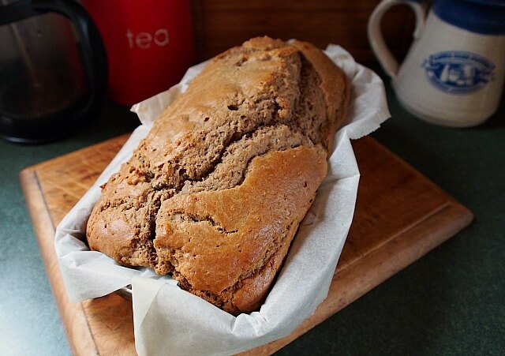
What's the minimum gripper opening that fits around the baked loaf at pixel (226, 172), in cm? The real-world width of the baked loaf at pixel (226, 172) is close to 12.3 cm.
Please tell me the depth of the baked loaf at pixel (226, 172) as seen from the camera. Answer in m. The camera is separated from the baked loaf at pixel (226, 172) by 0.480 m.
